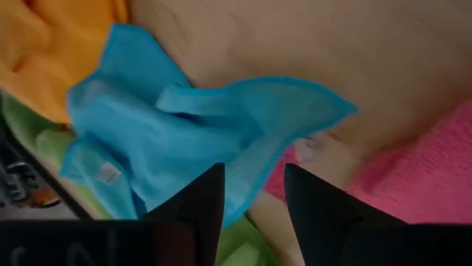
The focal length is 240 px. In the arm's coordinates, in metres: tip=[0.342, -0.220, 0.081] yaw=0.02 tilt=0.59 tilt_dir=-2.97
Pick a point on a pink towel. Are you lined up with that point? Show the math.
Pink towel: at (414, 182)
Where the gripper would land: (312, 125)
Offset right in the image: about 0.064 m
Offset up in the image: about -0.017 m
Image right, in the arm's axes = (cos(yaw), sin(yaw)) = (cos(0.02), sin(0.02)) = (1.000, 0.020)
Image up, in the arm's axes = (-sin(yaw), cos(yaw)) = (-0.020, 1.000)
Move = offset right * image right + offset up * image up = 0.064 * (1.000, 0.020) + (-0.017) * (-0.020, 1.000) = (0.064, -0.016) m
Goal = tip + move = (0.342, -0.220) + (0.064, -0.016) = (0.406, -0.236) m
Length of the move = sqrt(0.064^2 + (-0.016)^2) = 0.066 m
Lined up (within 0.02 m)? 0.066 >= 0.02, so no
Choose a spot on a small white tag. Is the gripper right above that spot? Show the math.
Small white tag: at (108, 173)
Where the gripper would land: (312, 125)
Offset right in the image: about -0.213 m
Offset up in the image: about -0.092 m
Image right, in the arm's axes = (cos(yaw), sin(yaw)) = (cos(0.02), sin(0.02)) = (1.000, 0.020)
Image up, in the arm's axes = (-sin(yaw), cos(yaw)) = (-0.020, 1.000)
Move = offset right * image right + offset up * image up = -0.213 * (1.000, 0.020) + (-0.092) * (-0.020, 1.000) = (-0.211, -0.096) m
Goal = tip + move = (0.342, -0.220) + (-0.211, -0.096) = (0.131, -0.316) m
Length of the move = sqrt((-0.211)^2 + (-0.096)^2) = 0.232 m
Lined up (within 0.02 m)? 0.232 >= 0.02, so no
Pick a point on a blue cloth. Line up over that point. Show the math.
Blue cloth: at (159, 128)
Where the gripper would land: (312, 125)
Offset right in the image: about -0.124 m
Offset up in the image: about -0.020 m
Image right, in the arm's axes = (cos(yaw), sin(yaw)) = (cos(0.02), sin(0.02)) = (1.000, 0.020)
Image up, in the arm's axes = (-sin(yaw), cos(yaw)) = (-0.020, 1.000)
Move = offset right * image right + offset up * image up = -0.124 * (1.000, 0.020) + (-0.020) * (-0.020, 1.000) = (-0.124, -0.022) m
Goal = tip + move = (0.342, -0.220) + (-0.124, -0.022) = (0.218, -0.242) m
Length of the move = sqrt((-0.124)^2 + (-0.022)^2) = 0.126 m
Lined up already (within 0.02 m)? 0.126 >= 0.02, so no
